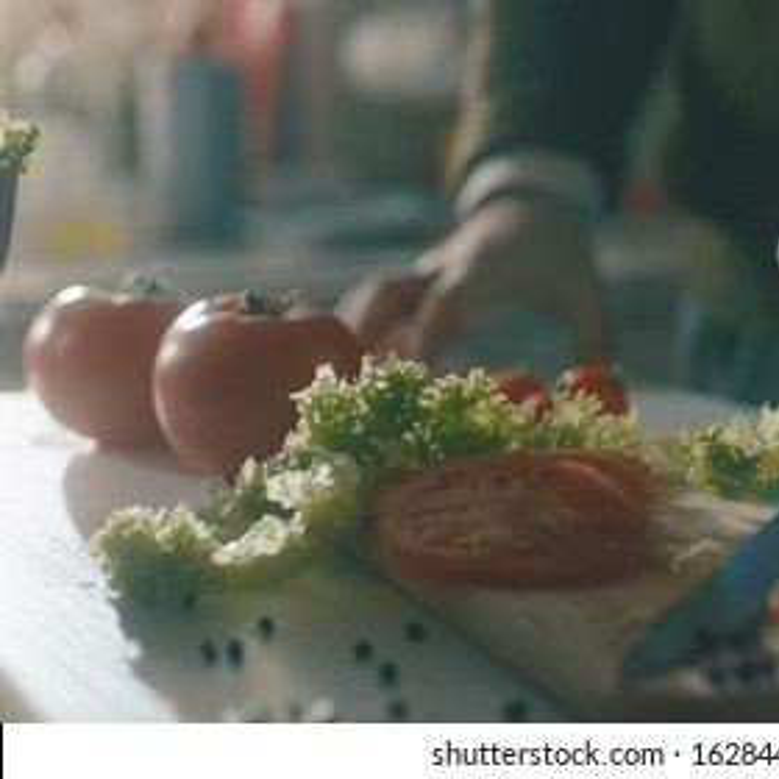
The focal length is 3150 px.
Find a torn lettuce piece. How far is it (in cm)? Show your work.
Position in the image: (232, 532)
Opposite edges: (104, 571), (363, 491)
Apparent span = √((363 − 104)² + (571 − 491)²) = 271 px
Actual span ≈ 8.8 cm
Distance from the camera = focal length × actual span / apparent span = 3150 × 8.8 / 271 = 102.3 cm
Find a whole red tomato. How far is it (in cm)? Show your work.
Position in the image: (243, 374)
Opposite edges: (165, 435), (329, 312)
Apparent span = √((329 − 165)² + (435 − 312)²) = 205 px
Actual span ≈ 8.0 cm
Distance from the camera = focal length × actual span / apparent span = 3150 × 8.0 / 205 = 122.9 cm
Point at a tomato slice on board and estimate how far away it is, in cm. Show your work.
Position in the image: (507, 521)
Opposite edges: (374, 513), (644, 527)
Apparent span = √((644 − 374)² + (527 − 513)²) = 270 px
Actual span ≈ 8.7 cm
Distance from the camera = focal length × actual span / apparent span = 3150 × 8.7 / 270 = 101.5 cm
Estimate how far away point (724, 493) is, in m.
1.12
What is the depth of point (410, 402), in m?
1.11
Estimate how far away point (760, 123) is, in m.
1.59
